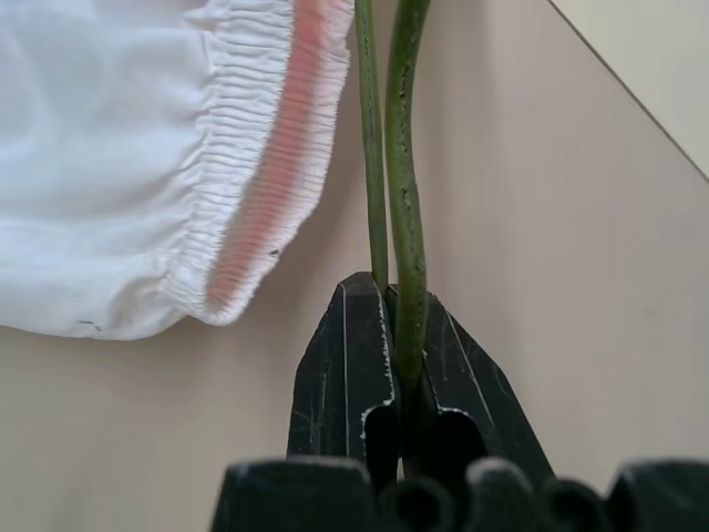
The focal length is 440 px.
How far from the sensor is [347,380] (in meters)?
0.061

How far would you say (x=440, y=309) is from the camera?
0.073 meters

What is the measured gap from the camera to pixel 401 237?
67 mm

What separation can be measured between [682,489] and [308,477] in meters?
0.041

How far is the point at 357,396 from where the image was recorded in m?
0.059

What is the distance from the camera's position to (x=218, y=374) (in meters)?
0.168

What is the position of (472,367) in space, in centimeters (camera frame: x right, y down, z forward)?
(1.8, 1.5, 6.4)

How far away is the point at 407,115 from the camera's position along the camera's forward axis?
0.209 ft

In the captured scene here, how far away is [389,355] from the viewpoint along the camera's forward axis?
0.064 meters

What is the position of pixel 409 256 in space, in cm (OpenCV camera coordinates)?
(0.9, -0.1, 6.7)

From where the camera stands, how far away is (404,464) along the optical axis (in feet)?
0.216

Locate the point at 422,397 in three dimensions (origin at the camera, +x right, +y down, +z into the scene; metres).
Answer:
(0.011, 0.019, 0.062)

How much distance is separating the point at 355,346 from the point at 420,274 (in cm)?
1.5

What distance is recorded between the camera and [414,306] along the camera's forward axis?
2.63 inches
